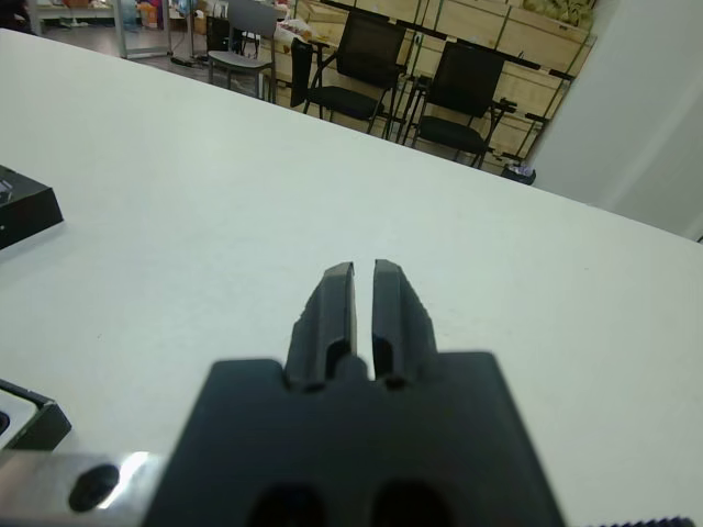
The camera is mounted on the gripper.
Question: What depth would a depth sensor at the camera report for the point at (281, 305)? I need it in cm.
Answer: Looks like 21.1 centimeters.

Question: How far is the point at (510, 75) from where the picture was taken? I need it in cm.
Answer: Somewhere near 202.3 centimeters.

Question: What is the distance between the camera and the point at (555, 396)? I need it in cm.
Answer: 20.5 centimeters or so.

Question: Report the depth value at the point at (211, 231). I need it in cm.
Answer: It's 25.6 centimeters away.

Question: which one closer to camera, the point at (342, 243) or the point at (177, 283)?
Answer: The point at (177, 283).

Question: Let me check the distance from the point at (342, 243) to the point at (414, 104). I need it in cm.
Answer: About 227.2 centimeters apart.

